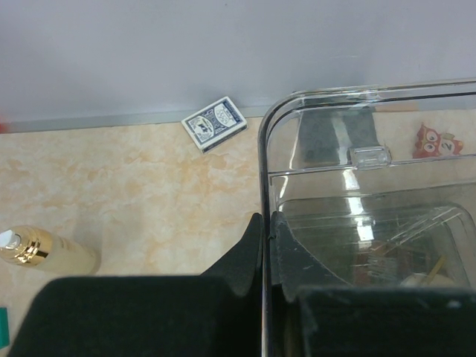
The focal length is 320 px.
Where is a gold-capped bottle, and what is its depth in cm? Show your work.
Position in the image: (30, 248)
Edges: (43, 270), (51, 233)
Size in the image = √((51 − 43)² + (270 − 233)²) = 38 px
Physical size ≈ 4.3 cm
Depth = focal length × physical size ÷ size in the image = 320 × 4.3 ÷ 38 = 36.2 cm
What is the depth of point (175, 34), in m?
0.430
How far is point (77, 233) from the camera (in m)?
0.476
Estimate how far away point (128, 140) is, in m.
0.538
